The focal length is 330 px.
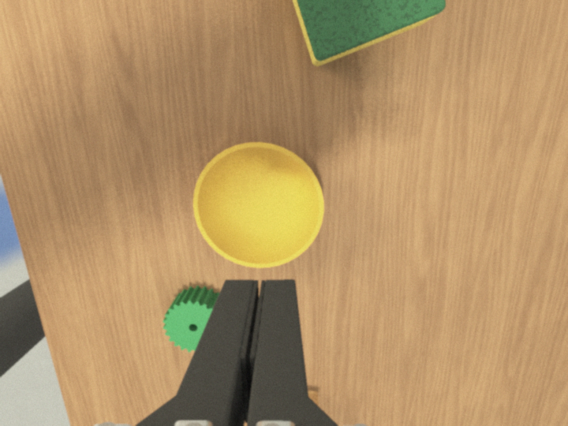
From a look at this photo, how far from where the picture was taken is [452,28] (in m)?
0.20

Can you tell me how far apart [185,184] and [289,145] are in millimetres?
81

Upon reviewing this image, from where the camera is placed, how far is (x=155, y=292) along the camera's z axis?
27.0 cm

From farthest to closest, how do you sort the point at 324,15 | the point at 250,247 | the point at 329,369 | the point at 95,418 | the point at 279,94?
the point at 95,418, the point at 329,369, the point at 250,247, the point at 279,94, the point at 324,15

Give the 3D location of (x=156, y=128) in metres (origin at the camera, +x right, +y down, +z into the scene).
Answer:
(-0.089, -0.058, 0.230)

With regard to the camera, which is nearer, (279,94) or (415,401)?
(279,94)

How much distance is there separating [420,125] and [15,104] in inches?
10.95

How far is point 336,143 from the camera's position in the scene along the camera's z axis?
0.23 m

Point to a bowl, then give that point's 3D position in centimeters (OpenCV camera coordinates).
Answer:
(258, 204), at (-1.9, -0.6, 24.0)

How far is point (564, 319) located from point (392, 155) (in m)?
0.20

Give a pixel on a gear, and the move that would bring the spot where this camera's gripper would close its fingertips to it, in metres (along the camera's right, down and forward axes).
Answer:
(189,316), offset (-0.063, 0.047, 0.138)

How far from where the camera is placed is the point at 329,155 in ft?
0.76

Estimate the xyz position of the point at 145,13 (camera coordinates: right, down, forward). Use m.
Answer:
(-0.087, -0.126, 0.208)

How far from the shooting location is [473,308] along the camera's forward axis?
0.26 metres

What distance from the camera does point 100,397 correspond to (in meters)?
0.31

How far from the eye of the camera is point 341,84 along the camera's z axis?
217 mm

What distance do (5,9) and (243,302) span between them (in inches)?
10.01

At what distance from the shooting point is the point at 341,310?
0.27m
